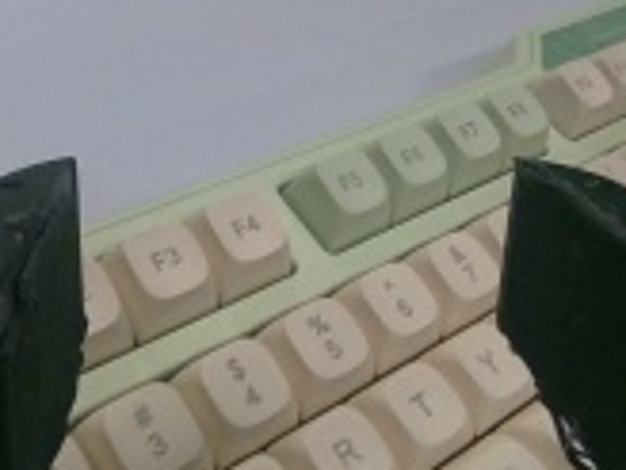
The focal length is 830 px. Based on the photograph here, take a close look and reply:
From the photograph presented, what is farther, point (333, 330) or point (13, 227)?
point (333, 330)

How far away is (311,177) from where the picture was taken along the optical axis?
17.6cm

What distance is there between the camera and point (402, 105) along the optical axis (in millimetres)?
267

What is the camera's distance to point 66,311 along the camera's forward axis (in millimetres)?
88

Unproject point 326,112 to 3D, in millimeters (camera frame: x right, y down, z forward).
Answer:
(3, -37, 254)

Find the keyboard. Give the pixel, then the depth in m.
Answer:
[242, 242], 0.159 m

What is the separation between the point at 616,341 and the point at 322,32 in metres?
0.214

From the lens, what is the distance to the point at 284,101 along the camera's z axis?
253 mm

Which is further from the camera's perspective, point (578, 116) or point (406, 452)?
point (578, 116)

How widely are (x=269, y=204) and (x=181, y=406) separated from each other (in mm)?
48

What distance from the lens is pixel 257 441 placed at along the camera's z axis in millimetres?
141

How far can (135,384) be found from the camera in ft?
0.464

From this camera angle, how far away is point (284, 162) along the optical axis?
183 mm

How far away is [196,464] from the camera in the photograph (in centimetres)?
13.4

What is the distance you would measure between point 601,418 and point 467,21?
0.804ft

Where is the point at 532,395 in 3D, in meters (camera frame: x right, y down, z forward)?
(0.042, 0.031, 0.170)

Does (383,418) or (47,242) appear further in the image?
(383,418)

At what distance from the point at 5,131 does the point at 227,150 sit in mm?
61
